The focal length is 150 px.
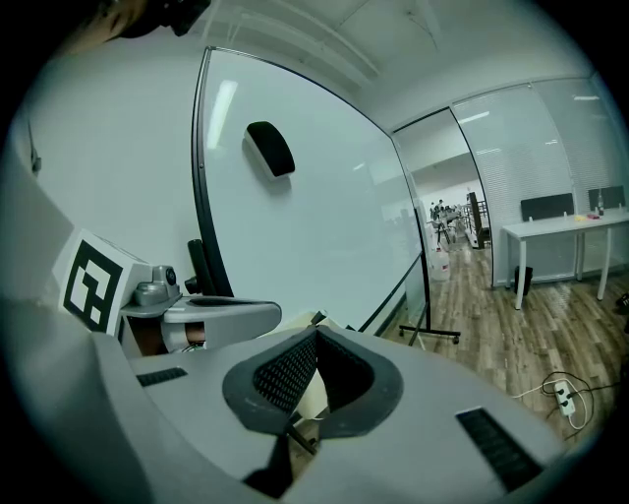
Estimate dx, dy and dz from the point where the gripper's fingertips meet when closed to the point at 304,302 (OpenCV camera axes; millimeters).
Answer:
(-16, 51, 181)

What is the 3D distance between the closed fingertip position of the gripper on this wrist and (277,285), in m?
0.16

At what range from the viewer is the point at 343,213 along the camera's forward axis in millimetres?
423

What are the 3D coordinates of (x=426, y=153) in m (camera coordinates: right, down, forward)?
(1.700, -1.503, 1.728)

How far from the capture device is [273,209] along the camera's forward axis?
10.45 inches

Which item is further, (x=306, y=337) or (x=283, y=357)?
(x=306, y=337)

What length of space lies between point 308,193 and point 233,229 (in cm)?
19.1

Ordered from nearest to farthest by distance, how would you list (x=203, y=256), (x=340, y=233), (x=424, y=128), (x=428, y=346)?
(x=203, y=256) → (x=340, y=233) → (x=428, y=346) → (x=424, y=128)

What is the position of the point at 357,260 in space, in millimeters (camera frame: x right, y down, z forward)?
(126, 29, 439)

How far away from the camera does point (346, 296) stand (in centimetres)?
37.9

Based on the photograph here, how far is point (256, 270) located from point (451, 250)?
3555 millimetres

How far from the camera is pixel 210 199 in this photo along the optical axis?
0.19 metres

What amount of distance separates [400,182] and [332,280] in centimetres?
96.5

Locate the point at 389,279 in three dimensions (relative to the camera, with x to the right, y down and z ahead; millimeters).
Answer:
(309, 119, 577)

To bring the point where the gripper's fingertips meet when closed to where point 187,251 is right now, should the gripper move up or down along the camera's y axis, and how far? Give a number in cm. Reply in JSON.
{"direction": "up", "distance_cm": 5.2}

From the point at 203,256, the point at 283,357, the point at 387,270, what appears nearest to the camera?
the point at 283,357

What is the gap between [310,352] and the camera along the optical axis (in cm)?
8.9

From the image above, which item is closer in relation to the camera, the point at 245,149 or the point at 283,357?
the point at 283,357

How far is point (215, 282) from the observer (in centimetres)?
18.0

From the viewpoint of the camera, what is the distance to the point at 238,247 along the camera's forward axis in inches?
8.54

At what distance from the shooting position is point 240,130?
22.6cm

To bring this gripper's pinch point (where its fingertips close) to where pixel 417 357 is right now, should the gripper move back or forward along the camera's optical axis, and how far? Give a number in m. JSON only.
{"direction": "back", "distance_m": 0.049}

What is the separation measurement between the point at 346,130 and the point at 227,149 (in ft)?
1.82

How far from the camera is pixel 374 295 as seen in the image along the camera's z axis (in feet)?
1.57

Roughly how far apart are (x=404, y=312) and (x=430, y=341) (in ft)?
1.98

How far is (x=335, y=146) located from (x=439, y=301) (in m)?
2.14

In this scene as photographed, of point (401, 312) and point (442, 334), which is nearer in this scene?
point (442, 334)
